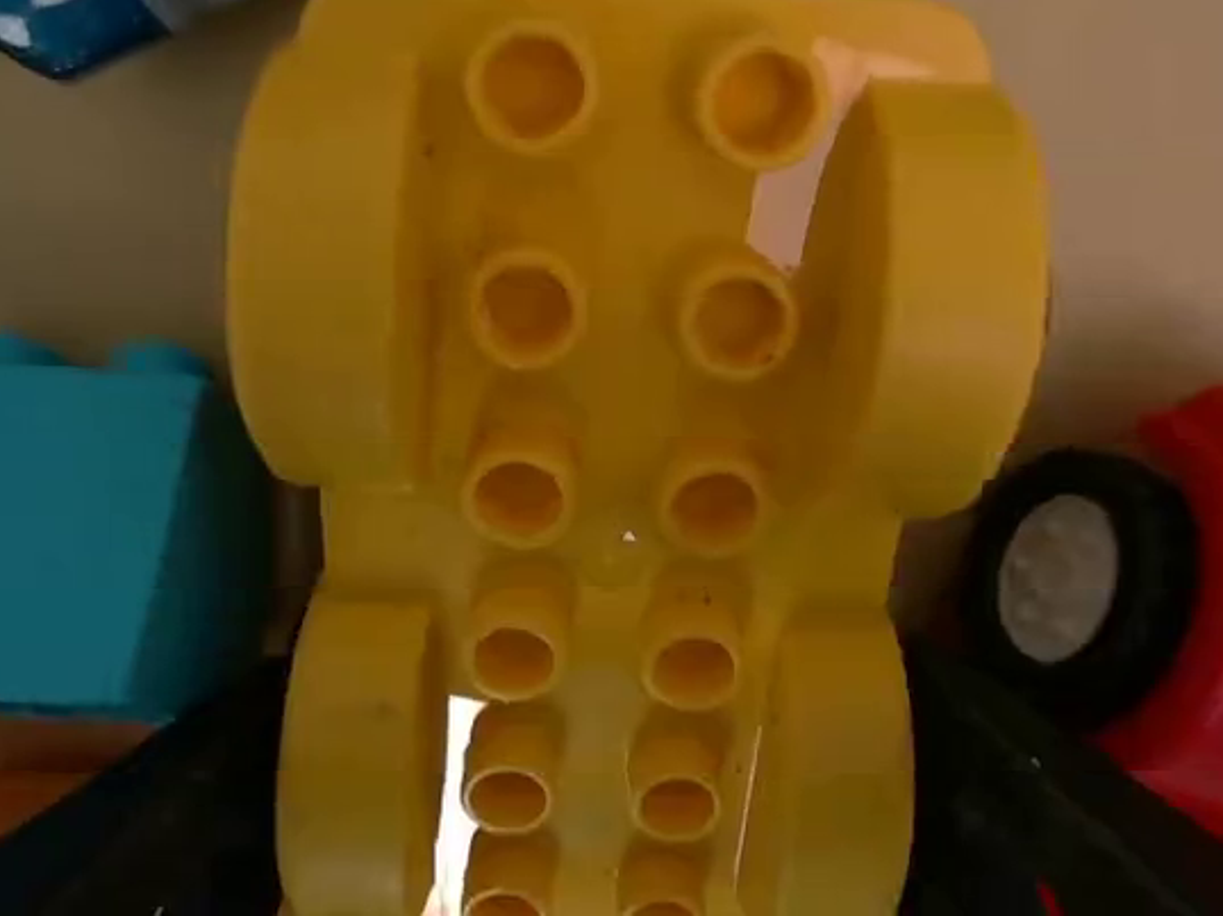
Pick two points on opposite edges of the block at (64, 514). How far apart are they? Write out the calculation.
Actual size ≈ 3.1 cm
Edges: (64, 362), (64, 714)
Size in the image = 714 − 362 = 352 px
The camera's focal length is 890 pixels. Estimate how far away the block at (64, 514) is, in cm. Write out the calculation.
Depth = focal length × actual size / size in the image = 890 × 3.1 / 352 = 7.8 cm
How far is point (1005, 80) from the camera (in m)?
0.085
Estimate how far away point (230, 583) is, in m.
0.090
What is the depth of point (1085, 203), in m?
0.089
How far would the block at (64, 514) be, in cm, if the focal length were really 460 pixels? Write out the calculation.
Depth = focal length × actual size / size in the image = 460 × 3.1 / 352 = 4.1 cm
